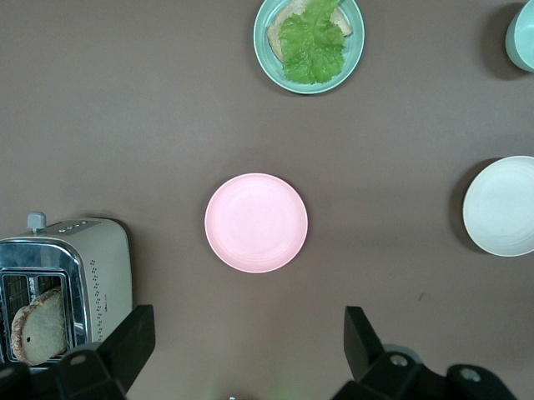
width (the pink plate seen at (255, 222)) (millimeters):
200
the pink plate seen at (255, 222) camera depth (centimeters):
64
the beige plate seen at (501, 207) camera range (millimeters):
620
